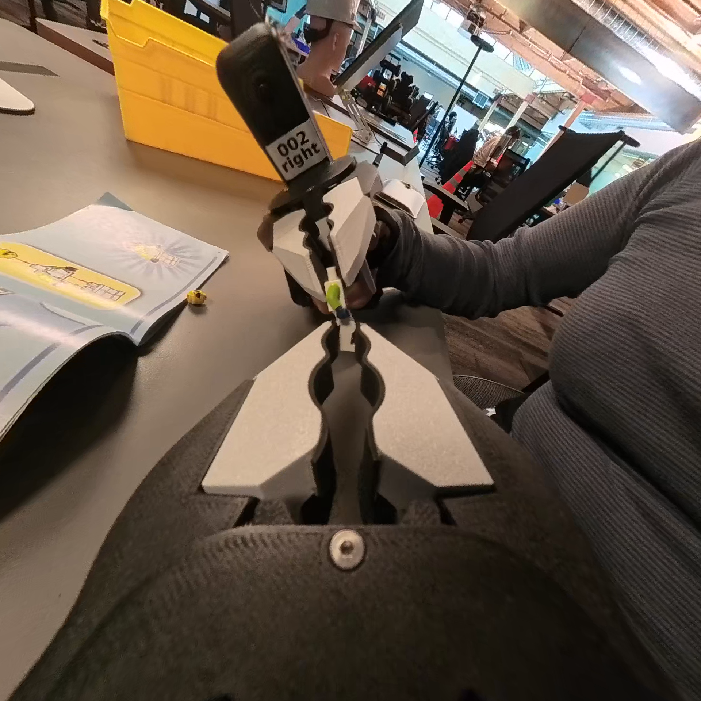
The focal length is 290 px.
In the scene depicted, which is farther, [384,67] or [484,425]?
[384,67]

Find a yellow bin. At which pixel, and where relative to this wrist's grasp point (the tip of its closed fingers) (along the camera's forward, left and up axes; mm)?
(182, 98), offset (178, 189, 268)

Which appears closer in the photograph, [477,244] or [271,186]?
[477,244]

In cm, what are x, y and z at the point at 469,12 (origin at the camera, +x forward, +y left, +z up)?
(467.5, -189.5, 536.6)

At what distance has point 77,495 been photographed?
0.12 metres

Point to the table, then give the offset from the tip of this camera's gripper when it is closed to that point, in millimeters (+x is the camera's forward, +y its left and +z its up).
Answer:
(114, 167), offset (141, 236, 168)

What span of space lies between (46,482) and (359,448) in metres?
0.15

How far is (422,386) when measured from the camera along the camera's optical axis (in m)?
0.09

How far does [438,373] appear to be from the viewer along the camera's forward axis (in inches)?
11.19

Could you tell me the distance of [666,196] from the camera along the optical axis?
255 mm

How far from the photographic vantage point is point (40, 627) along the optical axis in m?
0.09

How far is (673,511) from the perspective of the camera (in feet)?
0.61

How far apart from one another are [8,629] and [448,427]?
5.77 inches

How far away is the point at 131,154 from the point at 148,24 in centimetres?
24.5

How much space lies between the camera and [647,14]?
12.717 ft

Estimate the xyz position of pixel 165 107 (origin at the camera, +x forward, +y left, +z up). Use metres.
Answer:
(0.331, 0.208, 0.274)

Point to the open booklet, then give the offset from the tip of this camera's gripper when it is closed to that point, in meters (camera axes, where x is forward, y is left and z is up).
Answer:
(76,265), offset (0.033, 0.173, 0.038)

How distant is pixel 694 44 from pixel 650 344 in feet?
23.36

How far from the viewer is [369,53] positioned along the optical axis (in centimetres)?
82.6

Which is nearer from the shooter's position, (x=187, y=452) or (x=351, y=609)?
(x=351, y=609)
